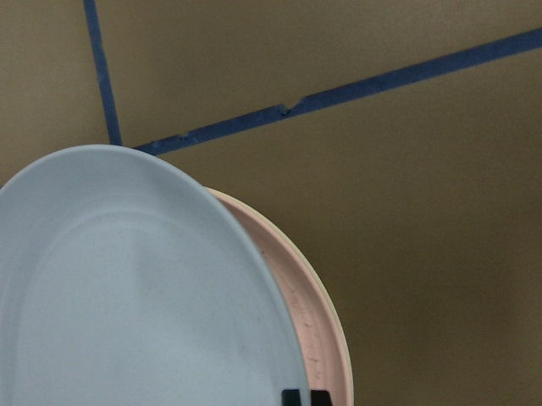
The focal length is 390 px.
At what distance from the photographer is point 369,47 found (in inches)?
8.89

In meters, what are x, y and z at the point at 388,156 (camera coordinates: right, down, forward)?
(0.066, -0.026, 0.224)

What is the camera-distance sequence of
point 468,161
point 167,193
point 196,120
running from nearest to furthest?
point 167,193, point 468,161, point 196,120

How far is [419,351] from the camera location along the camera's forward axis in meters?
0.219

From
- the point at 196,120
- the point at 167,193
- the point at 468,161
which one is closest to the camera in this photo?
the point at 167,193

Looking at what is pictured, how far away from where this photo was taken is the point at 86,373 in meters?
0.209

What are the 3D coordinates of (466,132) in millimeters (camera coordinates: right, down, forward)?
(105, -38, 211)

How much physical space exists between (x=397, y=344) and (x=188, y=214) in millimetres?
139

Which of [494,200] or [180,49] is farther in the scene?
[180,49]

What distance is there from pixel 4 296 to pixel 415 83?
266 millimetres

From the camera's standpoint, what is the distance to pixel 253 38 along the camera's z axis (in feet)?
0.809

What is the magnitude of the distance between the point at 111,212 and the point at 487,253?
0.200 meters

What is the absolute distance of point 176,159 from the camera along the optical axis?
265mm

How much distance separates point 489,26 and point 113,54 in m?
0.240

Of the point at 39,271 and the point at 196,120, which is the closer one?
the point at 39,271

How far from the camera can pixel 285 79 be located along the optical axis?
0.241 m

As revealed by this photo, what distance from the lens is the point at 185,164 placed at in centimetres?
26.3

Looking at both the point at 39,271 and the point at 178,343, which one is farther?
the point at 39,271

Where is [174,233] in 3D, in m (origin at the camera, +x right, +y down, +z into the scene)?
(-0.049, 0.016, 0.194)

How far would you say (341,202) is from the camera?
232 millimetres

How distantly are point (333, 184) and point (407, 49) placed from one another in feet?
0.283

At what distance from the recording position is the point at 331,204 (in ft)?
0.767

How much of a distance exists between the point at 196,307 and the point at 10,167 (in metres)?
0.222
